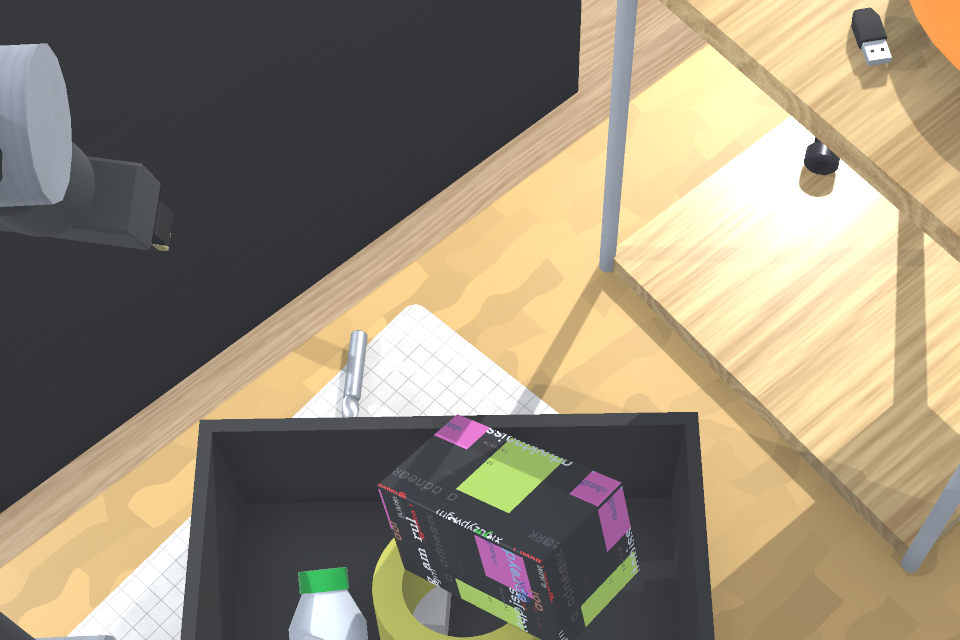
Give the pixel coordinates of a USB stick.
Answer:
(870, 36)

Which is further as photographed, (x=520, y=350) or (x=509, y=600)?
(x=520, y=350)

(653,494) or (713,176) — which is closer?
(653,494)

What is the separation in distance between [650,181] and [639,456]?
263mm

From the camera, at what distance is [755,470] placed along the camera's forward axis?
1065 millimetres

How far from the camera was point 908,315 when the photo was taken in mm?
1096

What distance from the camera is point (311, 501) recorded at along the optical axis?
1.058 m

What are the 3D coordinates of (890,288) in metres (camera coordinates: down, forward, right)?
(-0.022, 1.106, 0.285)

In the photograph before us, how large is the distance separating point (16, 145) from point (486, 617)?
0.474 m

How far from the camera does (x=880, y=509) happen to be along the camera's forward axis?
103.0 centimetres

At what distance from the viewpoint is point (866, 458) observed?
1047 millimetres

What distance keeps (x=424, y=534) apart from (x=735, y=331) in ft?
1.007

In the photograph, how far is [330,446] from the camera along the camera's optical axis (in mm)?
978

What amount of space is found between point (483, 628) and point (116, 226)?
354 mm

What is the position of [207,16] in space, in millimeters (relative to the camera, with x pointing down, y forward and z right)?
(-263, 1378, -236)

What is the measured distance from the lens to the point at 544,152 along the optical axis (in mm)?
1919

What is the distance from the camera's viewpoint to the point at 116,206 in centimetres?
85.8

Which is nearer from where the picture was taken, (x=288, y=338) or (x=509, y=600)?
(x=509, y=600)
